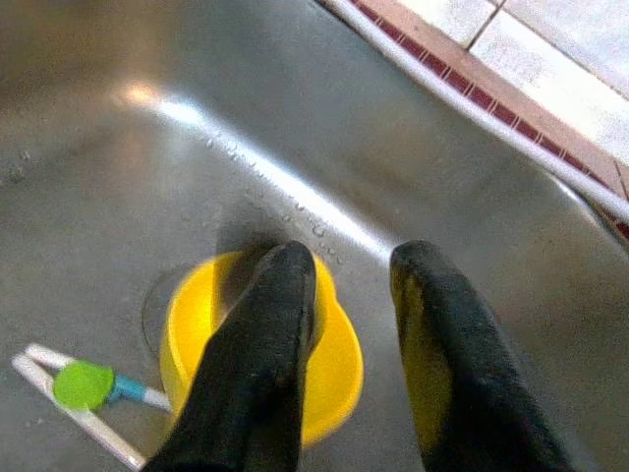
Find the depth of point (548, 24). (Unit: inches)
~11.0 in.

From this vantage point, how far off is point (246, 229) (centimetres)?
~31.2 cm.

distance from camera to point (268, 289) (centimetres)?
~7.4 cm.

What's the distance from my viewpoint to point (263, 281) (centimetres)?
~7.8 cm.

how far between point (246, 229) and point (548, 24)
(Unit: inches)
~10.6 in.

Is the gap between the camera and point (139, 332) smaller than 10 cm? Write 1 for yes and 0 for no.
0

